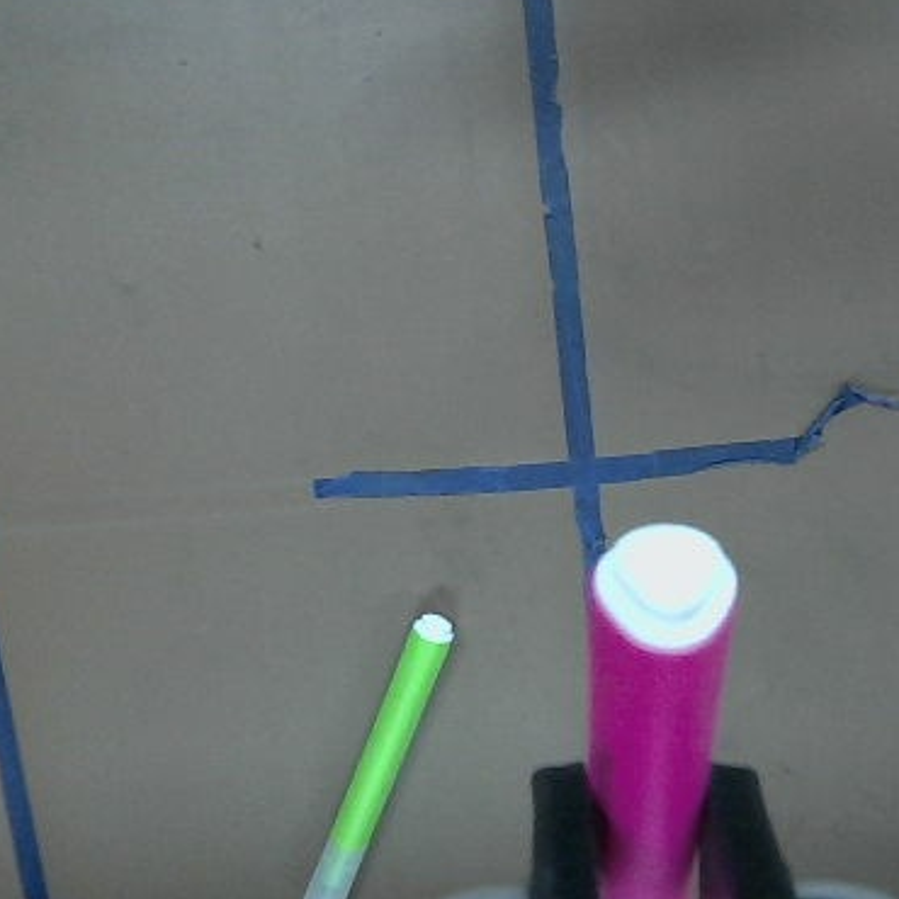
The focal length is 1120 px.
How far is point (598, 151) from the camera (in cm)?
39.8
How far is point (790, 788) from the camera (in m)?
0.436
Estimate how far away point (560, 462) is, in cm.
41.8
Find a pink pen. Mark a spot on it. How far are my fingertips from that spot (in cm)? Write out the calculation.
Where the fingertips would meet: at (646, 850), depth ≈ 16.0 cm
Pink pen: at (662, 591), depth ≈ 12.1 cm
Ahead = object depth - fingertip depth = 12.1 - 16.0 = -3.9 cm
Right of the fingertips ≈ -0.1 cm
Down from the fingertips ≈ -4.2 cm
Straight-line distance = √(ahead² + right² + down²) = √((-3.9)² + (-0.1)² + (-4.2)²) = 5.7 cm
